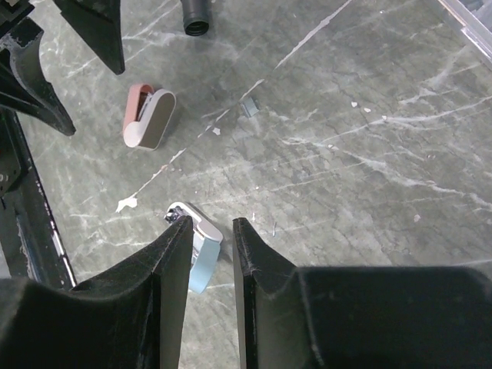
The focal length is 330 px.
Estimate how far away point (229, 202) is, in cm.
30.2
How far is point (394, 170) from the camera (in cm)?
23.6
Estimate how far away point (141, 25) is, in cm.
36.9
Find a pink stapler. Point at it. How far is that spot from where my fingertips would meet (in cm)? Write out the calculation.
Where the fingertips would meet: pixel (212, 224), depth ≈ 14.9 cm
Pink stapler: pixel (150, 104), depth ≈ 31.9 cm
Forward = object depth − fingertip depth = 31.9 − 14.9 = 17.0 cm
Right of the fingertips ≈ -6.6 cm
Down from the fingertips ≈ -9.4 cm
Straight-line distance = √(forward² + right² + down²) = √(17.0² + (-6.6)² + (-9.4)²) = 20.5 cm
